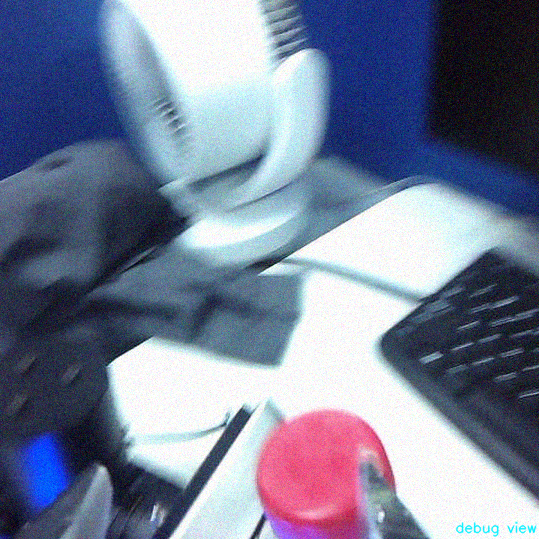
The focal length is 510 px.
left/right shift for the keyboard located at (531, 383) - right 18 centimeters
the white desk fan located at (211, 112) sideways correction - left 6 centimeters
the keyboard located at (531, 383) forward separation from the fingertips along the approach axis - 21 centimeters
